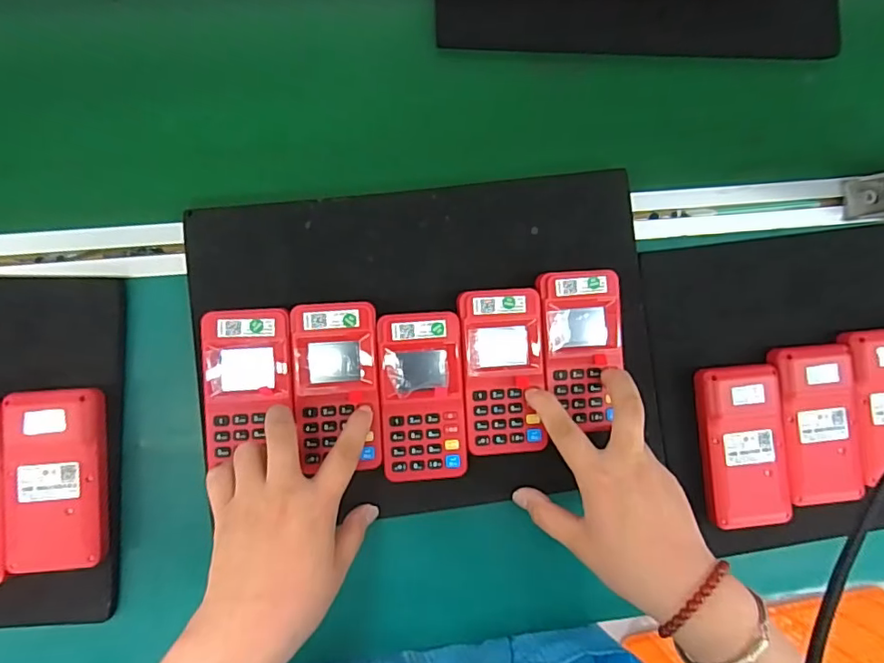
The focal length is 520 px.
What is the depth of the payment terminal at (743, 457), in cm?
41.4
